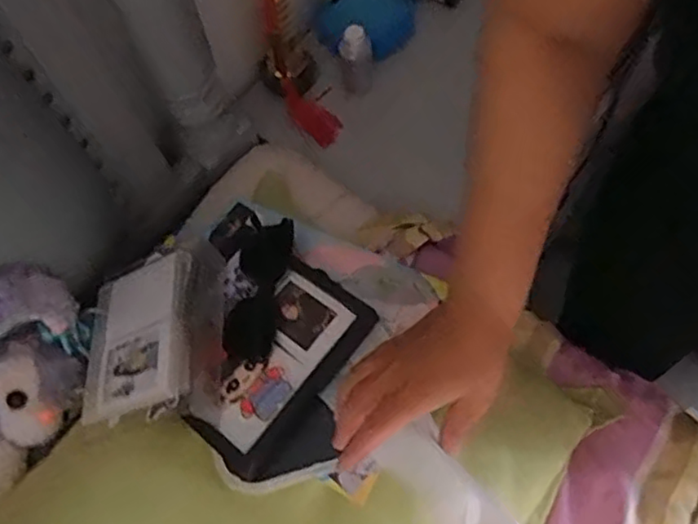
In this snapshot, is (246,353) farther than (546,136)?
Yes

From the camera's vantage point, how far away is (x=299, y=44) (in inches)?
31.58

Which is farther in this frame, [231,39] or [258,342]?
[231,39]

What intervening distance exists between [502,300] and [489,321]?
0.055 feet

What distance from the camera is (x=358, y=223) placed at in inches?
28.81

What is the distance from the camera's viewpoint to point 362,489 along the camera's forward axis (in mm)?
518

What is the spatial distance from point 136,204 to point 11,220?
129 millimetres

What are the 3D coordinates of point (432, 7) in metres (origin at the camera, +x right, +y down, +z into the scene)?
(0.114, -0.348, 0.878)

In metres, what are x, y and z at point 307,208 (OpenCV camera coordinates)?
(-0.046, -0.060, 0.723)

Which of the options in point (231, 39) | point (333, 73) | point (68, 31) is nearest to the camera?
point (68, 31)

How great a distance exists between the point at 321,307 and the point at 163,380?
0.148 metres

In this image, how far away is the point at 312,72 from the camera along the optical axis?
0.843 metres

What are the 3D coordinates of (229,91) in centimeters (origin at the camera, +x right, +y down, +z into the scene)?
(-13.4, -19.1, 72.3)

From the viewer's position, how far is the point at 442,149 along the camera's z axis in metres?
0.873

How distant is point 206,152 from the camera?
740mm

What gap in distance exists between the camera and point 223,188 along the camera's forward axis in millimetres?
735

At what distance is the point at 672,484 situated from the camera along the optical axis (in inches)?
23.30

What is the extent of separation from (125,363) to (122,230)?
202mm

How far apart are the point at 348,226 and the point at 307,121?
0.179 metres

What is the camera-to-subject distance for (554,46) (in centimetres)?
37.0

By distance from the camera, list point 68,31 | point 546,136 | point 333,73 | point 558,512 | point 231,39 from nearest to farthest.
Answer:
1. point 546,136
2. point 68,31
3. point 558,512
4. point 231,39
5. point 333,73

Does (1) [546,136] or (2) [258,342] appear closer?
(1) [546,136]

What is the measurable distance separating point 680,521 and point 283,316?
1.318ft
